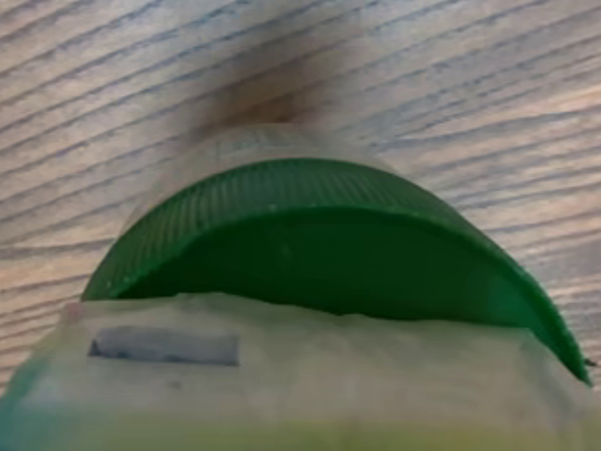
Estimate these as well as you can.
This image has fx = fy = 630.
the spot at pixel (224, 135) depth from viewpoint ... 189 mm
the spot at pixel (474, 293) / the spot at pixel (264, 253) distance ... 24 mm
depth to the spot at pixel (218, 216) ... 68 mm
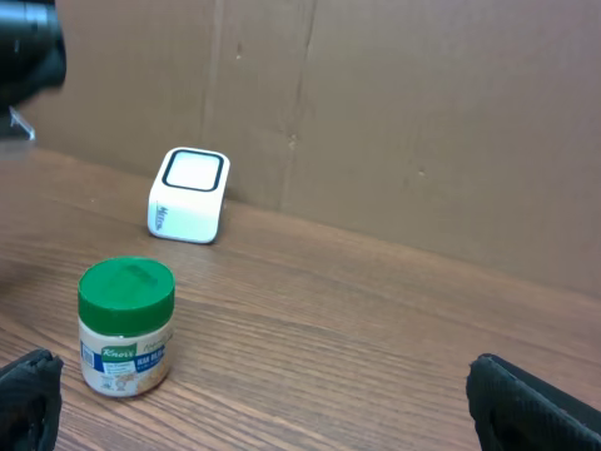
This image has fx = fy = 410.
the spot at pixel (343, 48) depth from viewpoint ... 554 mm
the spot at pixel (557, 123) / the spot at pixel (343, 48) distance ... 290 mm
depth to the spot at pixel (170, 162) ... 537 mm
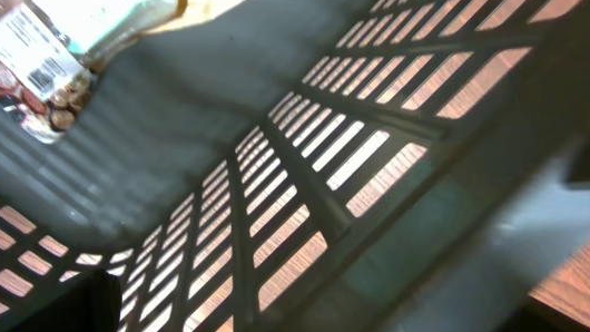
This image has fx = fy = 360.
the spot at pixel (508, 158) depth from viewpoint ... 73 mm
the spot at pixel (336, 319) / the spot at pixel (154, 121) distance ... 248 mm
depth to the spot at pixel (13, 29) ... 217 mm
